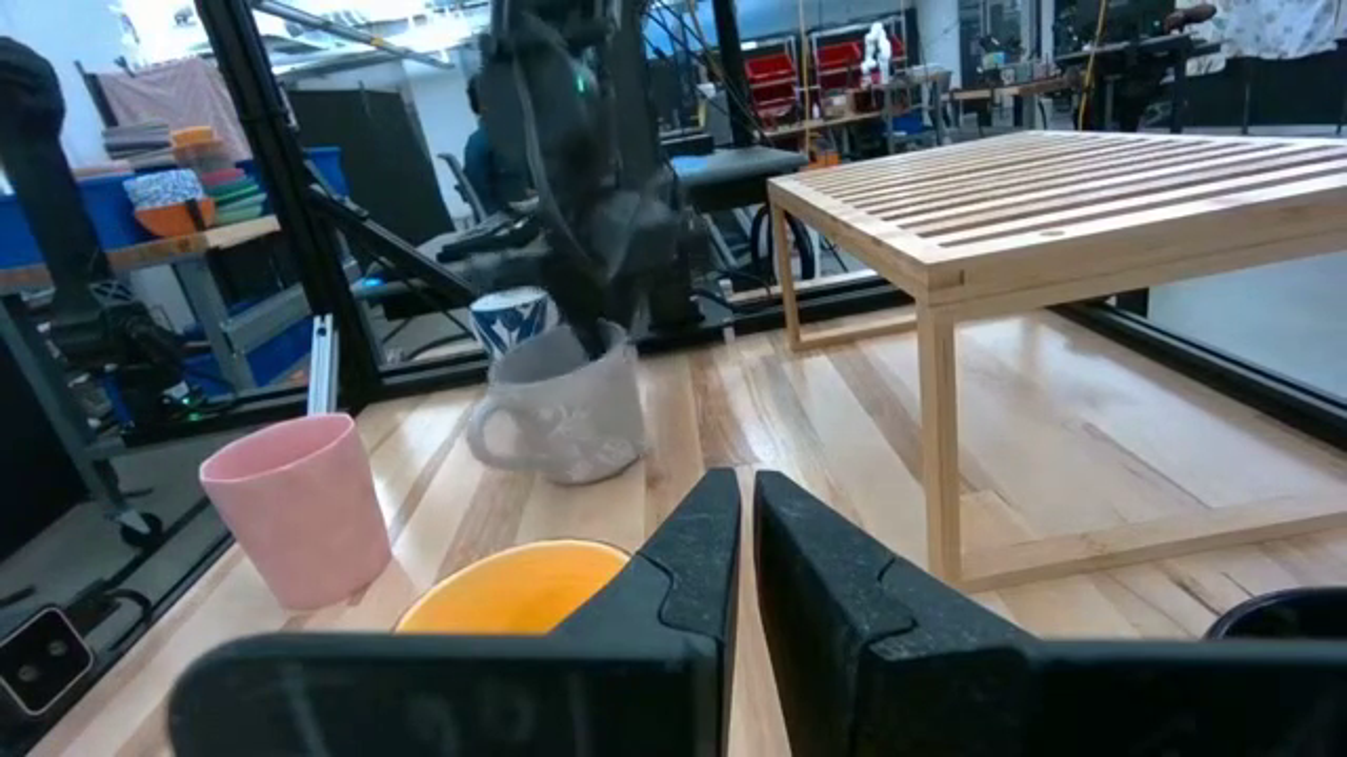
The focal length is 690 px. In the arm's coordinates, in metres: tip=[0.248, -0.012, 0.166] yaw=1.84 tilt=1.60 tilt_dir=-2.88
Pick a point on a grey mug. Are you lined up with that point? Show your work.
Grey mug: at (565, 411)
Spot straight below the gripper: below the picture
Error right in the picture ≈ -0.109 m
Error up in the picture ≈ 0.346 m
Picture right, in the arm's axes = (cos(yaw), sin(yaw)) = (cos(1.84), sin(1.84)) = (-0.266, 0.964)
Picture up, in the arm's axes = (-sin(yaw), cos(yaw)) = (-0.964, -0.266)
Move = error right × picture right + error up × picture up = -0.109 × (-0.266, 0.964) + 0.346 × (-0.964, -0.266) = (-0.305, -0.197) m
Goal = tip + move = (0.248, -0.012) + (-0.305, -0.197) = (-0.057, -0.209) m
Distance to move = √((-0.305)² + (-0.197)²) = 0.363 m
Lined up (within 0.02 m)? 0.363 ≥ 0.02, so no
